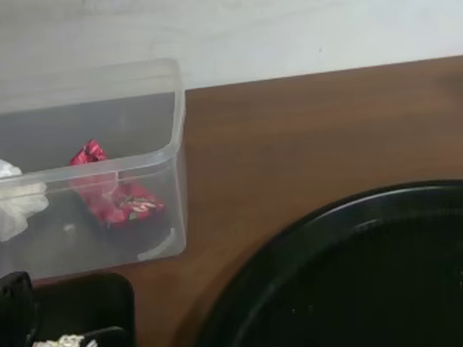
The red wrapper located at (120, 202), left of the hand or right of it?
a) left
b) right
a

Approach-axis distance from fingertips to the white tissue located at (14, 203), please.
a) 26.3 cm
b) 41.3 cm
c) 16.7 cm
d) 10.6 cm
c

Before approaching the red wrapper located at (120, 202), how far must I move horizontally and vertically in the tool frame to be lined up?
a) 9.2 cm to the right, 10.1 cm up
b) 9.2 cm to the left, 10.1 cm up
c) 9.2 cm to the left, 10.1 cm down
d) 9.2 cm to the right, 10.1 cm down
c

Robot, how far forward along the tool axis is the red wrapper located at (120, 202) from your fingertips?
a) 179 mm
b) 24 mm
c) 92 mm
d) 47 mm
a

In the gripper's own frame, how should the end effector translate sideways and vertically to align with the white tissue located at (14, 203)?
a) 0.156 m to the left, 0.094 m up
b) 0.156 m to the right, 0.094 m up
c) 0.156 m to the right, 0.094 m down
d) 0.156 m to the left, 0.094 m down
d

